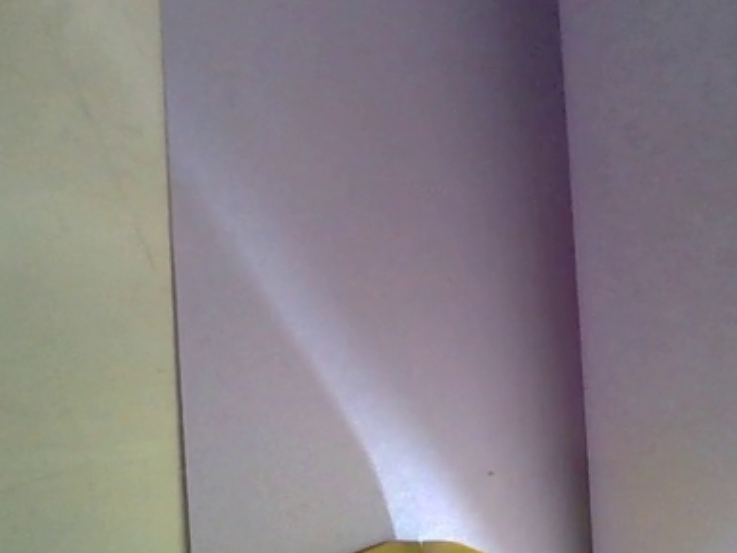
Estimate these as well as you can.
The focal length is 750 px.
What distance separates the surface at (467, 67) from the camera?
3.2 in

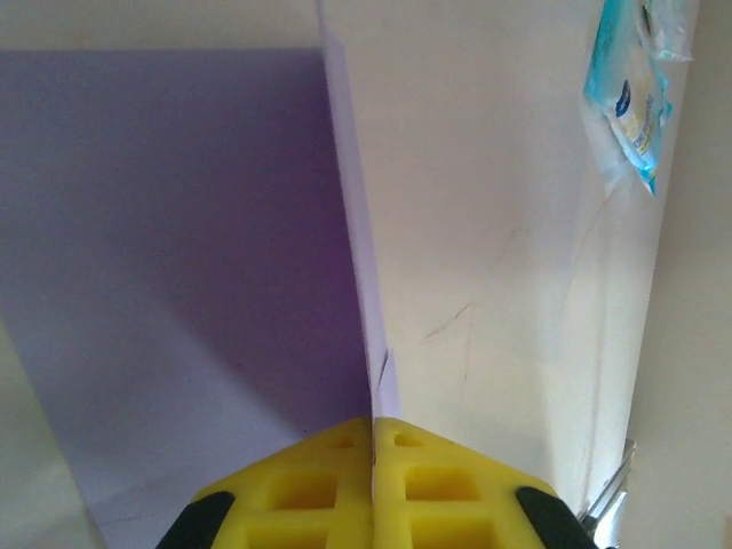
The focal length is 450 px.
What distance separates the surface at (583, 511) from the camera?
17.9 in

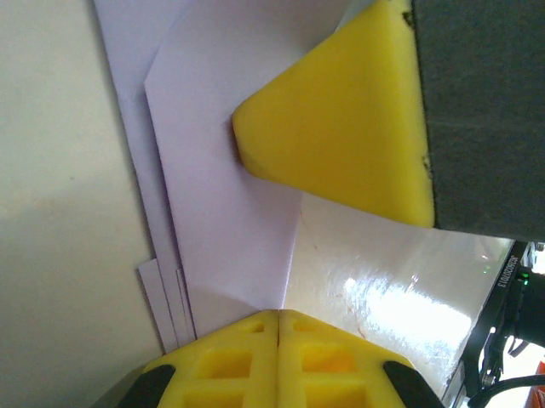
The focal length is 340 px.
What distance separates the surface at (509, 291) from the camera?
11.3 in

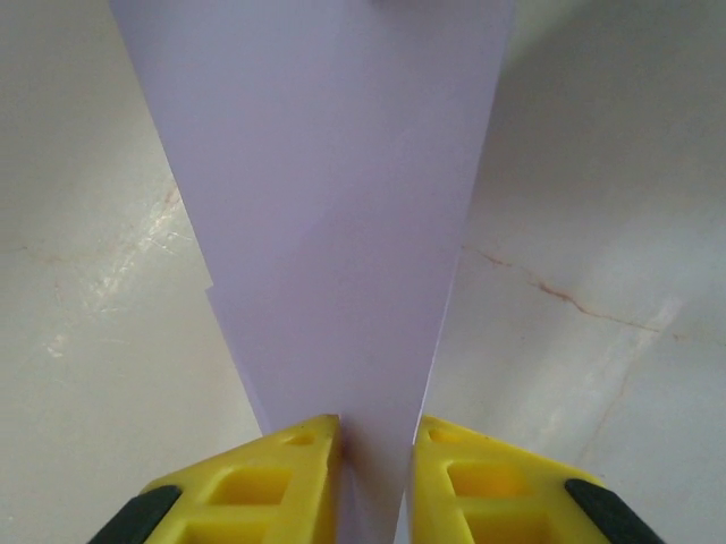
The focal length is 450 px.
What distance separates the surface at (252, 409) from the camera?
4.8 in

